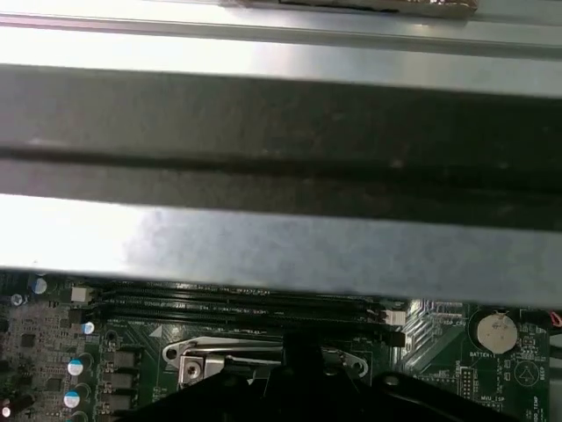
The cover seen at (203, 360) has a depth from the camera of 0.17 meters.
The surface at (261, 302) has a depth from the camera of 0.18 meters.
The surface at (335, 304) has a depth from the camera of 0.17 meters.
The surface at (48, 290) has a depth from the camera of 0.18 meters.
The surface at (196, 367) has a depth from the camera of 0.17 meters.
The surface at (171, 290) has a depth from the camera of 0.18 meters.
